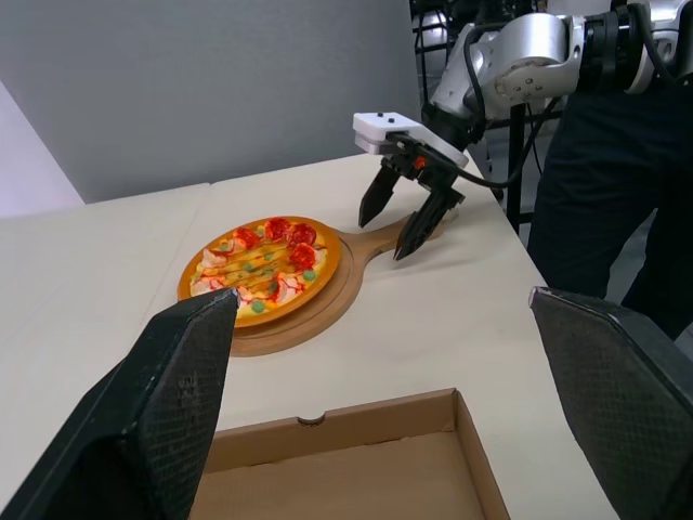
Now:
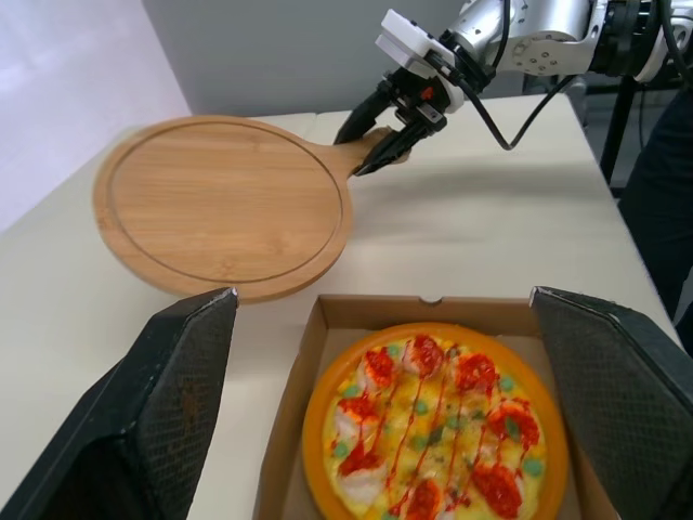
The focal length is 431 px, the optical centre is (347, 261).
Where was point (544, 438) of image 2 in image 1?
out of view
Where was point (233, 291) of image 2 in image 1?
on the gripper
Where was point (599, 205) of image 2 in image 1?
[507, 249]
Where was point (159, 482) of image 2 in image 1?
on the gripper
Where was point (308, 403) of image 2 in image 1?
out of view
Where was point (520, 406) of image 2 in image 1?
out of view
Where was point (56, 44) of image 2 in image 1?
out of view
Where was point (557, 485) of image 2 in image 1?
out of view
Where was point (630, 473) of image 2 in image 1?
on the gripper
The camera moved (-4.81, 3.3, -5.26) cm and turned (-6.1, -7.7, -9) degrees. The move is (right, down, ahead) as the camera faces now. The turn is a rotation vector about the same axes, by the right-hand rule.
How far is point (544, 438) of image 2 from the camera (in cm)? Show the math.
Match in image 1: out of view, so can't triangulate
Depth by eye ≈ 26.0 cm
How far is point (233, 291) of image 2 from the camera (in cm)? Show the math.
Match in image 1: it moves with the camera, so can't triangulate
Depth by eye ≈ 9.6 cm
